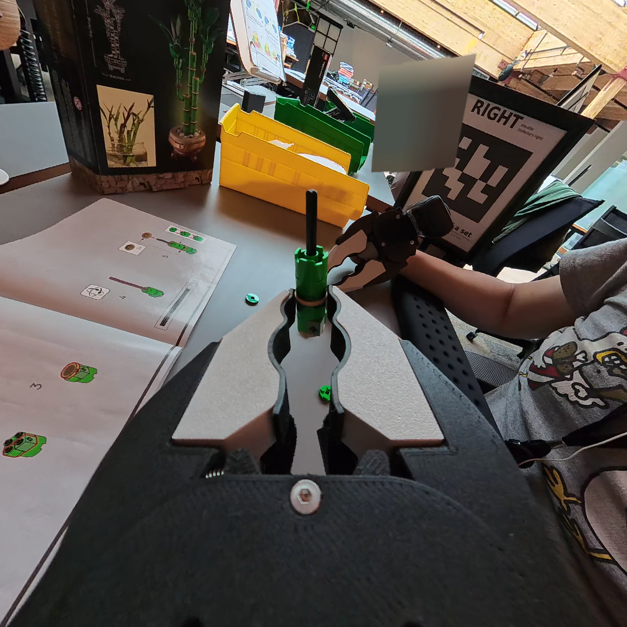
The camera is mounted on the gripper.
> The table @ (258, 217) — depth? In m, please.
0.467 metres
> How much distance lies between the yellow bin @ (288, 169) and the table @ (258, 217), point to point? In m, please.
0.106 metres
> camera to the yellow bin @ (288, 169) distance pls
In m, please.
0.479 metres
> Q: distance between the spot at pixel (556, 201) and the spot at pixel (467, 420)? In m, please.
1.630 metres
